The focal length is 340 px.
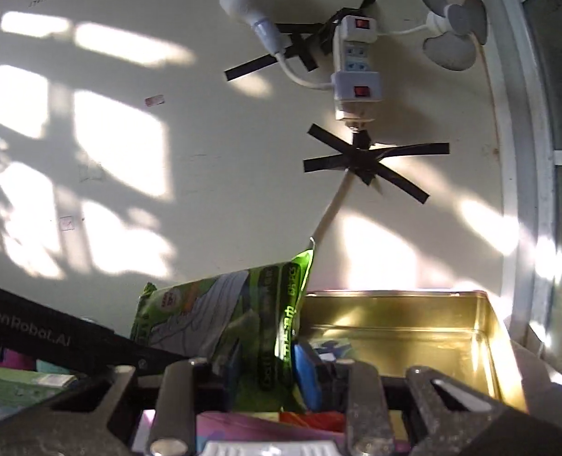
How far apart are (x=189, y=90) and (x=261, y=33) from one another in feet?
0.472

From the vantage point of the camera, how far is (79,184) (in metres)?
0.511

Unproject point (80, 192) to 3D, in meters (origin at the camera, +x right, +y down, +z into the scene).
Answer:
(-0.337, -0.069, 0.512)

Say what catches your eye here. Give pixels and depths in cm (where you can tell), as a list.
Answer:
- small fan (452, 36): 32.9 cm
- packet (234, 309)
- taped power strip (354, 68): 44.5 cm

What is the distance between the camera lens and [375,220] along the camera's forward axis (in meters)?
0.506

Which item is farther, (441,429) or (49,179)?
(49,179)

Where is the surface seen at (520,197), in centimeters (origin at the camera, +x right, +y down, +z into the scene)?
(38.0, -6.0, 45.2)

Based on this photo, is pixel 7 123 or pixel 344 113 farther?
pixel 7 123

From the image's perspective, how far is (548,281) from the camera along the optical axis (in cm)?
42.6

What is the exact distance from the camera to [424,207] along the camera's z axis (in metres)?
0.502

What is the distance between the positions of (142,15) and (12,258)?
51.8cm

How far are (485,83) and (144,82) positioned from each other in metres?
0.563

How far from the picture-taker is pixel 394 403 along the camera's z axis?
0.080 m

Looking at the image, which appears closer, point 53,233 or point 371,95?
point 371,95

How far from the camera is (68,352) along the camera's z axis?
0.090m

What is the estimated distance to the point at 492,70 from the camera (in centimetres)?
45.6

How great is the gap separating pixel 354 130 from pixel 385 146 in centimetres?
5.7

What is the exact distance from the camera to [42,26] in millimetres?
471
